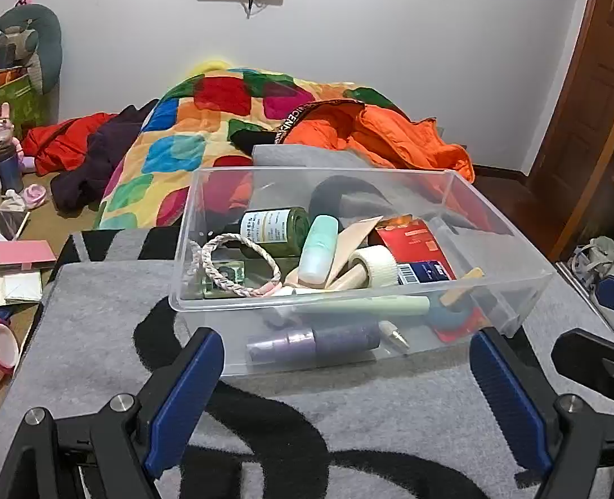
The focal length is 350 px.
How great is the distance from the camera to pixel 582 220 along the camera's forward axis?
1142mm

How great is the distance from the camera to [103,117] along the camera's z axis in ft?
3.17

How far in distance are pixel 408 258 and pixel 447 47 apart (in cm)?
183.2

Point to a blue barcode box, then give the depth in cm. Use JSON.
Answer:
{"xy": [424, 273], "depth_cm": 27.4}

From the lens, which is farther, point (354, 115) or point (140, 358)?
point (354, 115)

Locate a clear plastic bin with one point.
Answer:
[516, 263]

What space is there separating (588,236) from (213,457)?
5.644 feet

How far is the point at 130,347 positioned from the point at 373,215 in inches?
9.74

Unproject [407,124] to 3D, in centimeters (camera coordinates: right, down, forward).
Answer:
(18.8, -23.9, 61.1)

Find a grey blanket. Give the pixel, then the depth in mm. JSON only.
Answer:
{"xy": [348, 466], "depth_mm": 163}

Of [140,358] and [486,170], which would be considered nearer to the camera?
[140,358]

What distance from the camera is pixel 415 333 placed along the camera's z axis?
0.704ft

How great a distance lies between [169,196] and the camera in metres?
0.54

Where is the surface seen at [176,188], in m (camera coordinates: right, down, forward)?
(-0.228, -0.103, 0.564)

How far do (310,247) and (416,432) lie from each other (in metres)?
0.16

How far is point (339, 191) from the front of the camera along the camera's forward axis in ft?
1.03

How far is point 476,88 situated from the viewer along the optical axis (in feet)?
5.75

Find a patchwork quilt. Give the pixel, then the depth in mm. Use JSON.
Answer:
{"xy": [213, 117], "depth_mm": 745}

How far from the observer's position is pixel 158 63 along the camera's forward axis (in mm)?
1426

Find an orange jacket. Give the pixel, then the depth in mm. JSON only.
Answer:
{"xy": [381, 134], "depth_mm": 544}

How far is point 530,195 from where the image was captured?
2.09 meters

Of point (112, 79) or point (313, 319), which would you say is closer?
point (313, 319)
